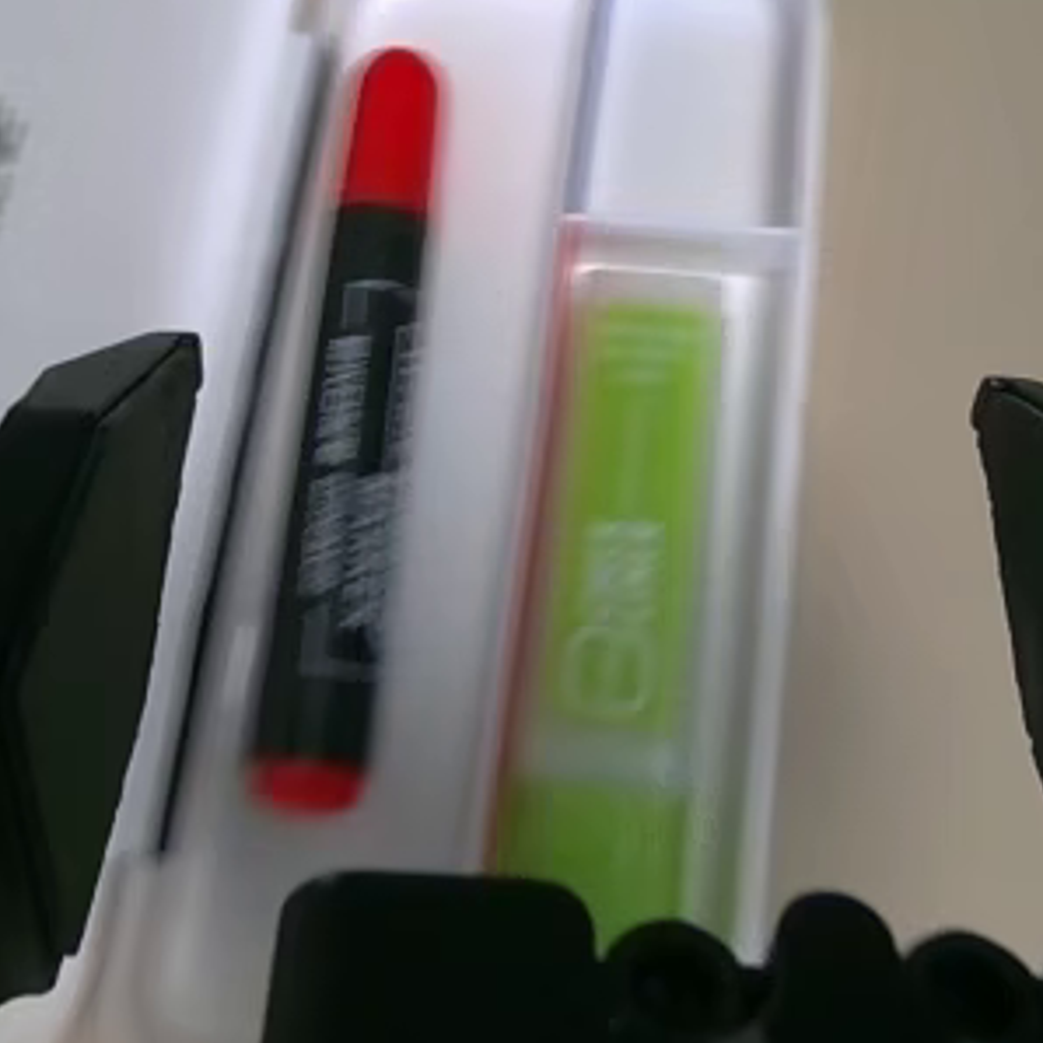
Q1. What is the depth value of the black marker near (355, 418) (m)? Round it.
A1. About 0.21m.

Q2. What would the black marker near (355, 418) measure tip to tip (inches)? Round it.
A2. About 5in.

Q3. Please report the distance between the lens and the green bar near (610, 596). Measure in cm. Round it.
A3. About 20cm.

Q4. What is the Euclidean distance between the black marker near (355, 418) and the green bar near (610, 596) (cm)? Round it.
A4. About 5cm.

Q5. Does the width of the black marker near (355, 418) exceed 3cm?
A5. No.

